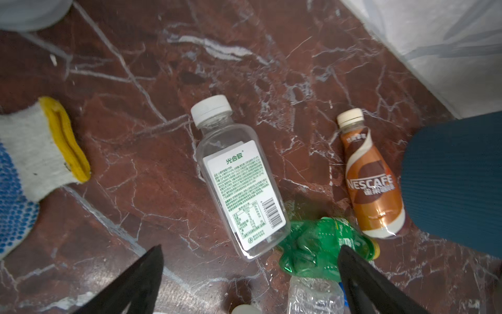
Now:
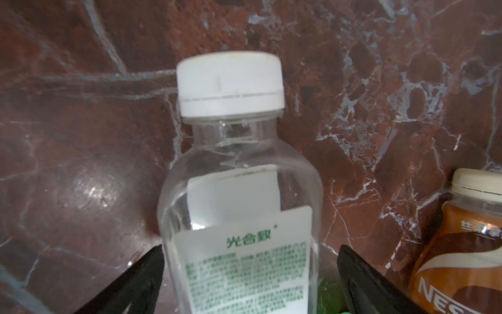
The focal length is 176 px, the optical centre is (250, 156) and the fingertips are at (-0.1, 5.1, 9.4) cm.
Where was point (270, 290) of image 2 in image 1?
[252, 183]
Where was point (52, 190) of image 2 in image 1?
[144, 182]
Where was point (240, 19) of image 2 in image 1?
[206, 87]
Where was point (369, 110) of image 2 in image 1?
[276, 104]
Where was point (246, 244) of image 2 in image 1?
[234, 161]
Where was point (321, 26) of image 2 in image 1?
[239, 78]
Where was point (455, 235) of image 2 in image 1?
[348, 148]
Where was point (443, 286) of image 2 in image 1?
[353, 175]
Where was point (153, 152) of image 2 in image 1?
[184, 152]
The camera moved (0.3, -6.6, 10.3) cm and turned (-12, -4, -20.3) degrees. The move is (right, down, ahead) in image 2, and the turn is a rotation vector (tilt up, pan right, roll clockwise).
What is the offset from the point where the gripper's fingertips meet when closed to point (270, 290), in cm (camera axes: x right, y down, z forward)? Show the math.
Same point in image 1: (252, 183)
Lens distortion: small
Without the rotation = (252, 183) rotated by (12, 4, 20.3) degrees = (261, 148)
Disparity in y = 148 - 290 = -142 px
Pixels from centre = 148 - 156 = -8 px
Depth = (focal length * move down - pixels from centre * move ahead) / disparity = (176 * (-6.6) - (-8) * 10.3) / (-142) = (-1161.6 - (-82.4)) / (-142) = -1079.2 / (-142) = 7.6 cm
Right of the camera ~ 0.9 cm
Down from the camera ~ 5.4 cm
Offset = (right, down, depth) - fingertips = (0.9, 5.4, 7.6) - (-0.1, 5.1, 9.4) = (1.0, 0.3, -1.8) cm
Between the fingers? yes
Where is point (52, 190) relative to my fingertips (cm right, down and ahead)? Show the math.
Same point in image 1: (144, 182)
Lens distortion: small
Without the rotation = (144, 182) rotated by (12, 4, 20.3) degrees = (163, 110)
Disparity in x = 163 - 52 = 111 px
Pixels from centre = 163 - 250 = -87 px
Depth = (focal length * move right - pixels from centre * move ahead) / disparity = (176 * 0.3 - (-87) * 10.3) / 111 = (52.8 - (-896.1)) / 111 = 948.9 / 111 = 8.5 cm
Right of the camera ~ -9.5 cm
Down from the camera ~ 1.5 cm
Offset = (right, down, depth) - fingertips = (-9.5, 1.5, 8.5) - (-0.1, 5.1, 9.4) = (-9.4, -3.6, -0.9) cm
Between the fingers? no
